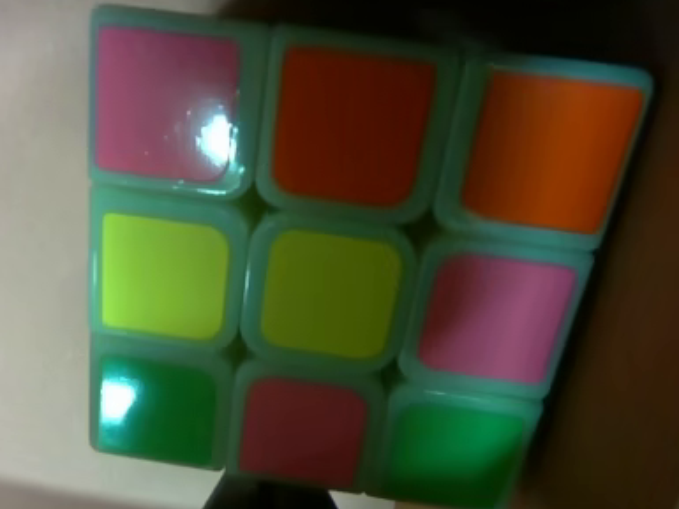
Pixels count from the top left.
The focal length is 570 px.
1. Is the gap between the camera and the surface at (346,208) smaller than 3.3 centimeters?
No.
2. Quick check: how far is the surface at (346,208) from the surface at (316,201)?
0.3 centimeters.
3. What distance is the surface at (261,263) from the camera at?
6.3 centimeters.
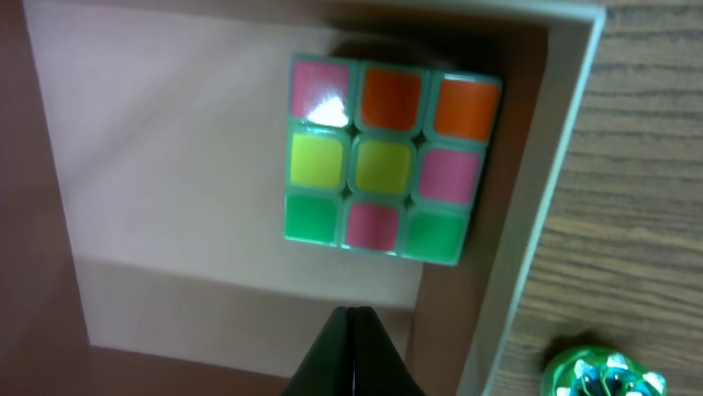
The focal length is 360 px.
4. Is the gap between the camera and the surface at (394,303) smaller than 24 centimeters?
Yes.
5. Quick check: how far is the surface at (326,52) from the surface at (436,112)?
7.1 centimeters.
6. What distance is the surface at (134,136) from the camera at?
16.7 centimeters.
